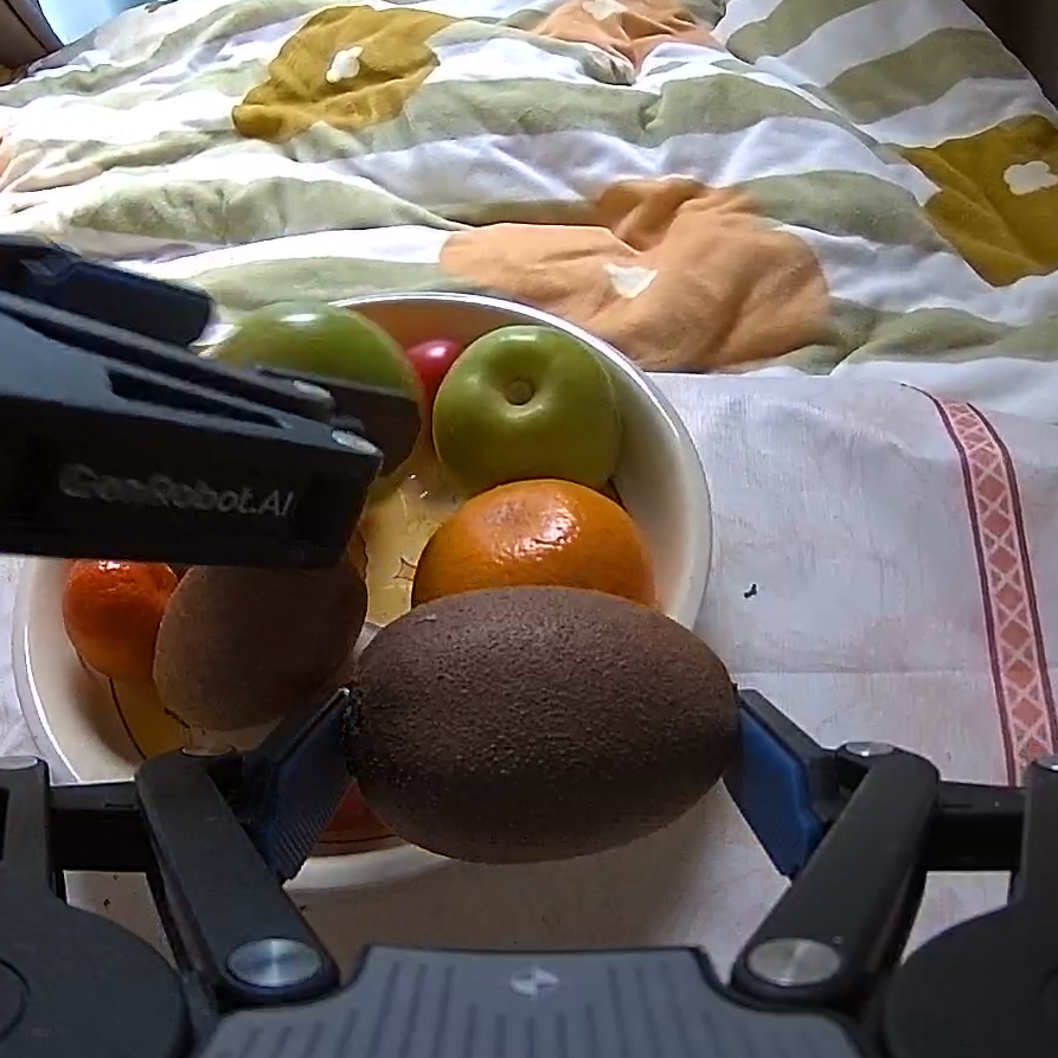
Estimate the distance from the camera to the kiwi at pixel column 514, row 723. (in centimeters)
12
Is the kiwi at pixel column 514, row 723 more than 7 centimeters wide, edge to edge? (yes/no)
no
So how far away from us is the bowl in this picture in centimeters?
21
Determine the length of the kiwi at pixel column 514, row 723. (in centimeters)
6
